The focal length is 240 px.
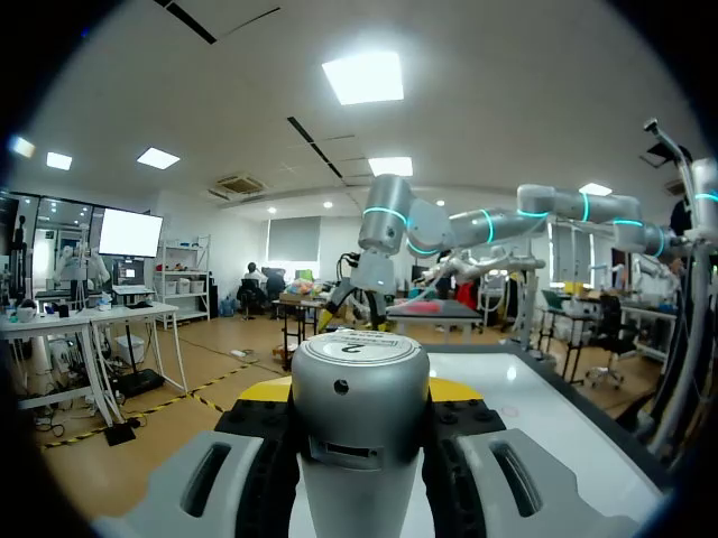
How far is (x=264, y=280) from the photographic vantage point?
522.1 cm

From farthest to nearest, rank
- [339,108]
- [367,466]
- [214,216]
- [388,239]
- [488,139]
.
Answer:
[214,216]
[488,139]
[339,108]
[388,239]
[367,466]

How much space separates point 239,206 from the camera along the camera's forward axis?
14.897 feet

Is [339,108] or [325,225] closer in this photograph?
[339,108]

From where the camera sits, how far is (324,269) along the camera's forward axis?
5.187 metres

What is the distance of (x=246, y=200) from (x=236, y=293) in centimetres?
222.9

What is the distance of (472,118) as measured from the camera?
1867mm

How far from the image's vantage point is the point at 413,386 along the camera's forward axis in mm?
73

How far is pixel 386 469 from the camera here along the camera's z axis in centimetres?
6.7

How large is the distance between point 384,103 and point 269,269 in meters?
4.483

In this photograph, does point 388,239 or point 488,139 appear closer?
point 388,239

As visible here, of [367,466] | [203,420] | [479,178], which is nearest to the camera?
[367,466]

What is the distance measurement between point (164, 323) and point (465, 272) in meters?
4.607

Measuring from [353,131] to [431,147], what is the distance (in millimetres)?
1015

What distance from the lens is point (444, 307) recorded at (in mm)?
1892

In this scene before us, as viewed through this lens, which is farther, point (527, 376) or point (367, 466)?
point (527, 376)

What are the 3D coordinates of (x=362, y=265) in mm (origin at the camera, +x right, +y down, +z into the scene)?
(-3, -25, 487)

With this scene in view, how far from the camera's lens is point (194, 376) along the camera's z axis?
1737 millimetres

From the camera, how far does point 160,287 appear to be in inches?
119.67

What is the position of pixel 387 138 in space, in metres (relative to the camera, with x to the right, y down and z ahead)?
(0.276, -1.668, 2.489)

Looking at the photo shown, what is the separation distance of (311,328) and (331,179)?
2517 millimetres

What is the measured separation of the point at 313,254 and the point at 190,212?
2952mm

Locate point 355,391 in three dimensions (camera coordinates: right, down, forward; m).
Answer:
(-0.003, 0.036, 0.068)
